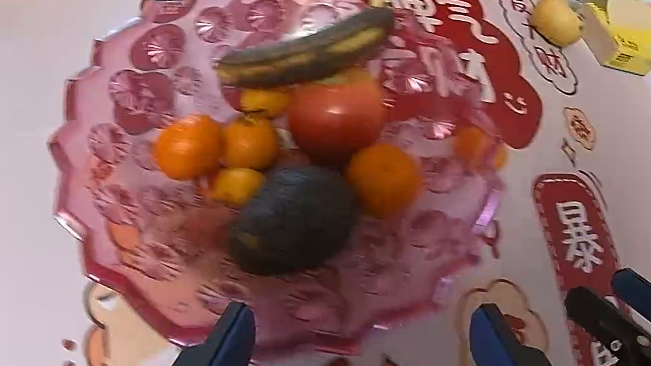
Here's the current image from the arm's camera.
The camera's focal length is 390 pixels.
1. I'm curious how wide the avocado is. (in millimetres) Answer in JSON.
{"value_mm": 50}
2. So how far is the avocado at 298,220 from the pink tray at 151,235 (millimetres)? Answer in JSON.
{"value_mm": 87}
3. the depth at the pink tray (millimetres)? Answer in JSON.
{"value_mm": 193}
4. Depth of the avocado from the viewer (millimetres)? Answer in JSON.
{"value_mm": 185}
